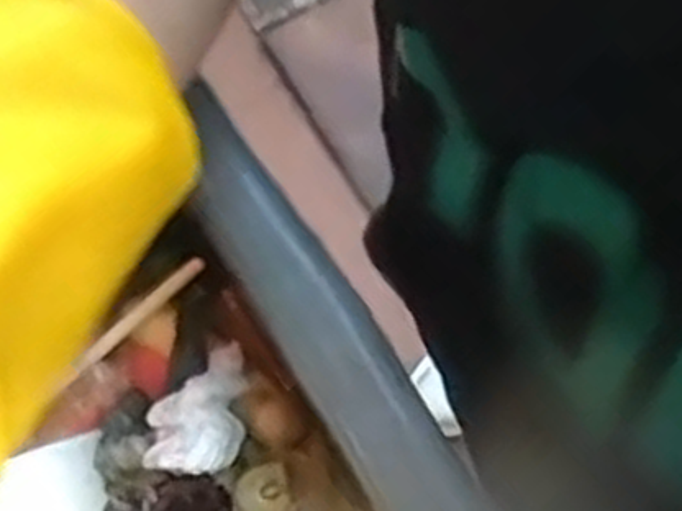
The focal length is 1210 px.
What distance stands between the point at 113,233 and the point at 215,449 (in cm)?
18.2

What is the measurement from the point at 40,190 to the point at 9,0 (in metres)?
0.048

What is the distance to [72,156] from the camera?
26.7 cm

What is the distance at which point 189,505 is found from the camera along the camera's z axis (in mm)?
455

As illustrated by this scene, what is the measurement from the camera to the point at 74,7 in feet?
0.915

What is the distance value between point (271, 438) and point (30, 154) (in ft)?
0.764

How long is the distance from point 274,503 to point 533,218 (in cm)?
22.6

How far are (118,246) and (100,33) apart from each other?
5.0 cm

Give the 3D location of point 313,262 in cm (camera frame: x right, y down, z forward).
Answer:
(-0.8, 0.2, 35.8)

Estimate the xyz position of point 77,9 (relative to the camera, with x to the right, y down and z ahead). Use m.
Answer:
(-0.060, -0.056, 0.279)

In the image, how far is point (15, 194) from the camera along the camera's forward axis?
0.842ft

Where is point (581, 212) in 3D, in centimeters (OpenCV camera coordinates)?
(5.4, -1.0, 26.7)

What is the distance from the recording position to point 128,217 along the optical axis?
0.290 metres

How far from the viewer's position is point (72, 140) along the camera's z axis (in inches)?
10.56

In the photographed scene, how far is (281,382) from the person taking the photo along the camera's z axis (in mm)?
480

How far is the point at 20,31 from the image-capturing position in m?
0.273

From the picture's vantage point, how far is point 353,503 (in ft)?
1.530
